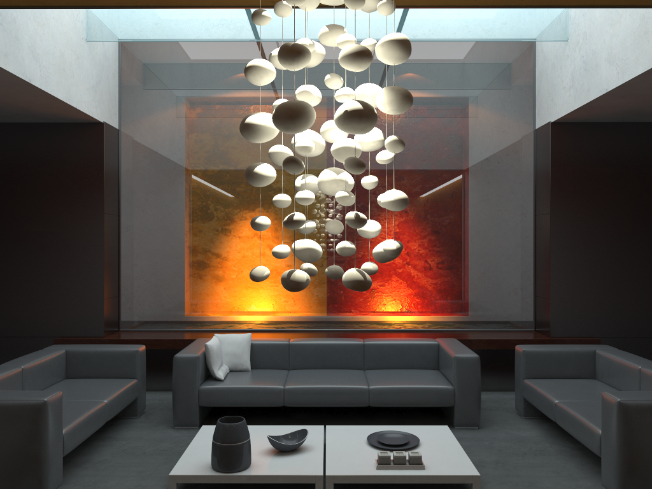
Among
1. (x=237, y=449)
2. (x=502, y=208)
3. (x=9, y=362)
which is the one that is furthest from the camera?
(x=502, y=208)

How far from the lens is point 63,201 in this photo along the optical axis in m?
6.30

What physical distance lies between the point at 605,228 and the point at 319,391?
3727 mm

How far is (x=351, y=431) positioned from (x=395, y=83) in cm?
415

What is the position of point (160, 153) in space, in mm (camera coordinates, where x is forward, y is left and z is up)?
(6774, 1982, 1088)

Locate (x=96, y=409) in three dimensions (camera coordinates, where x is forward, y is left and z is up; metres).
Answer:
(4.34, 1.76, -1.27)

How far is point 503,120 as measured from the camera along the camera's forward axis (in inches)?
266

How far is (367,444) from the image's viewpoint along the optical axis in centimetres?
420

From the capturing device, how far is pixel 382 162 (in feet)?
7.51

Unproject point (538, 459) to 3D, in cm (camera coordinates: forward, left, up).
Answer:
(431, -162, -164)

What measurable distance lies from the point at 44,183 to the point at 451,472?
5208mm

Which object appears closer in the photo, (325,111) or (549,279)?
(549,279)

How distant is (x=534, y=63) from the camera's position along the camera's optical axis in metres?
6.76

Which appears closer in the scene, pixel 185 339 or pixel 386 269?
pixel 185 339

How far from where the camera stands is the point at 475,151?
677 centimetres

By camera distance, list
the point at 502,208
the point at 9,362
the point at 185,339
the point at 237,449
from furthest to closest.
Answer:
the point at 502,208
the point at 185,339
the point at 9,362
the point at 237,449

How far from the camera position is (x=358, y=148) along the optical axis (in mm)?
2161

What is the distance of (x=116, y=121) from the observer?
6.70m

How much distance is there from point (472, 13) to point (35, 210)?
5187mm

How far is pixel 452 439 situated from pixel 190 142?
4479mm

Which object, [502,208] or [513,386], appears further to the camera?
[502,208]

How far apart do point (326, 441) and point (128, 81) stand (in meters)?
4.87

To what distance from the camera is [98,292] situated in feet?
20.7
